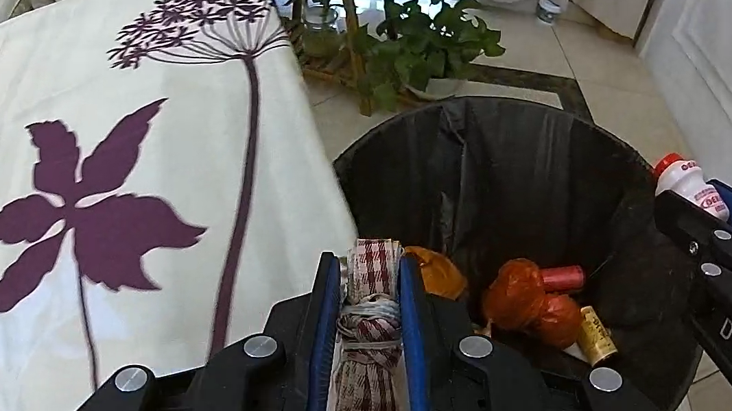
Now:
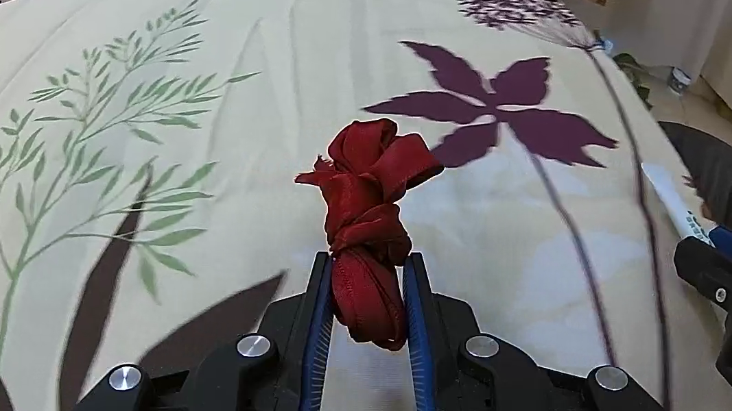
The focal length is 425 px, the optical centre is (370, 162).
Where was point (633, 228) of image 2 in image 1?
hidden
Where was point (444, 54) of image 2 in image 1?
[58, 131]
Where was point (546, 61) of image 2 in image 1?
[158, 107]
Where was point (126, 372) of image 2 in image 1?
on the gripper
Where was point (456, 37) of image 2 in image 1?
[83, 97]
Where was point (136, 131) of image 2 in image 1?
out of view
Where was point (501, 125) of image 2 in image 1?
[67, 234]
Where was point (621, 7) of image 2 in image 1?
out of view
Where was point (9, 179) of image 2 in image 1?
out of view
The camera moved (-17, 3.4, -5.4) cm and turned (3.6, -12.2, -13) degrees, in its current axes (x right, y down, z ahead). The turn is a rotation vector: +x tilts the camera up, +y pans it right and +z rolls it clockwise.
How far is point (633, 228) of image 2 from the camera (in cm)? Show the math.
Match in image 1: hidden, so can't triangulate
Depth by eye ≈ 16.9 cm
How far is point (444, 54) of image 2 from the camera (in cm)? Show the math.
Match in image 1: (58, 131)
Lens distortion: too large to triangulate
Depth by eye ≈ 27.1 cm
